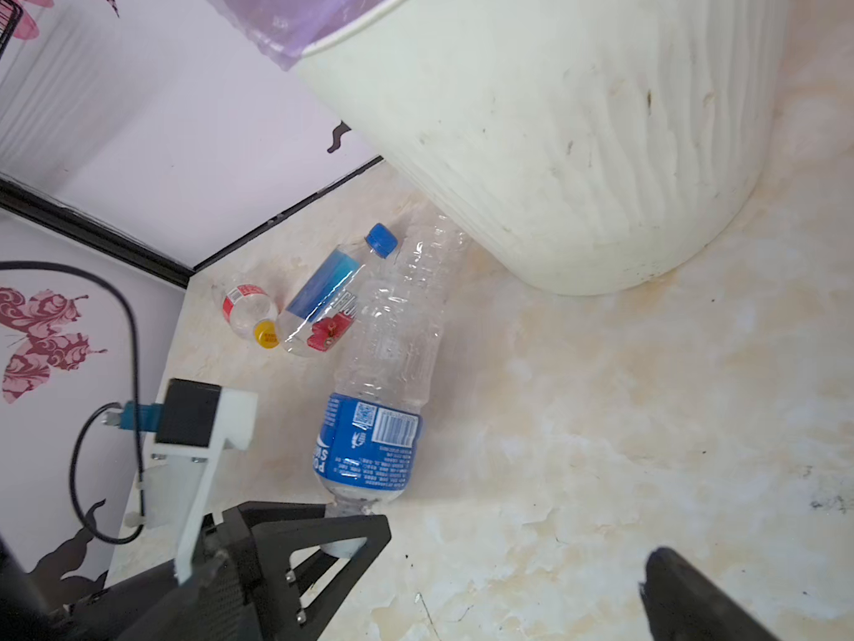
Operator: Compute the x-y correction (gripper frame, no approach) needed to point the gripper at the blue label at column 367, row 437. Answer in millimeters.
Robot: left 46 millimeters; down 71 millimeters
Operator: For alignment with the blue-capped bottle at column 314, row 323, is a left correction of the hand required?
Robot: yes
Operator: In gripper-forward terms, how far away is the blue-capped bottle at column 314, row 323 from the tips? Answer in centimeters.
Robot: 35.6 centimeters
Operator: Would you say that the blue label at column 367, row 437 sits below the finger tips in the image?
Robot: no
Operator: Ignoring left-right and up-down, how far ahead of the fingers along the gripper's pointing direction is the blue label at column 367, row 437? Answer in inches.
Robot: 5.3 inches
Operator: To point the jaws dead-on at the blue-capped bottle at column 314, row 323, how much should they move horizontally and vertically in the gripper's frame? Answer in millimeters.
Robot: left 144 millimeters; down 104 millimeters
